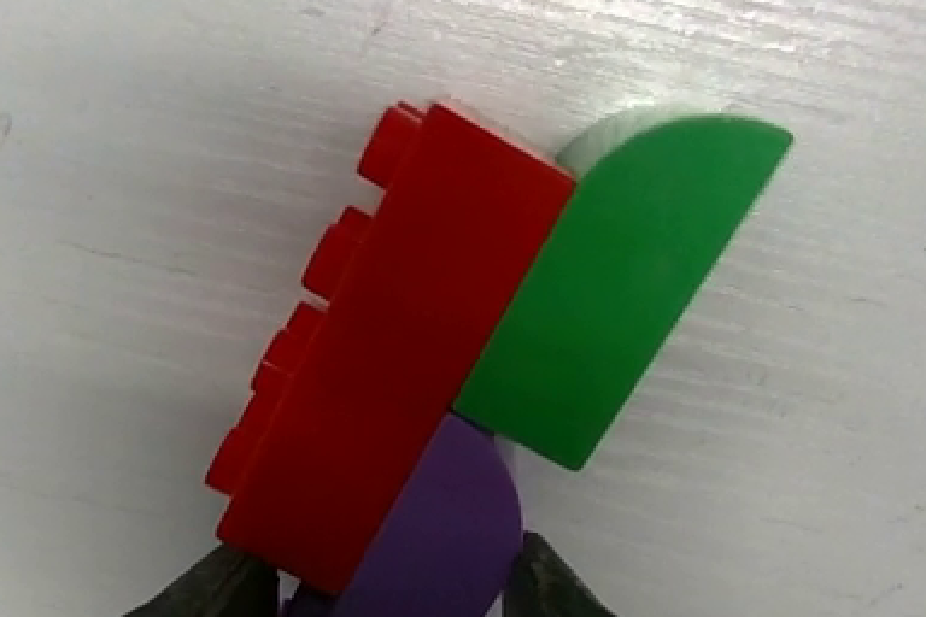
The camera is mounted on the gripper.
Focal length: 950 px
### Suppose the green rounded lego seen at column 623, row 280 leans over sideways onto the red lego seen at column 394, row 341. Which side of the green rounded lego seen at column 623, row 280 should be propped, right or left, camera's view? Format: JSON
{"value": "left"}

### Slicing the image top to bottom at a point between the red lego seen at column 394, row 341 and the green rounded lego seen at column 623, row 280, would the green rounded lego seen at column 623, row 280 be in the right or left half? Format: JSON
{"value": "right"}

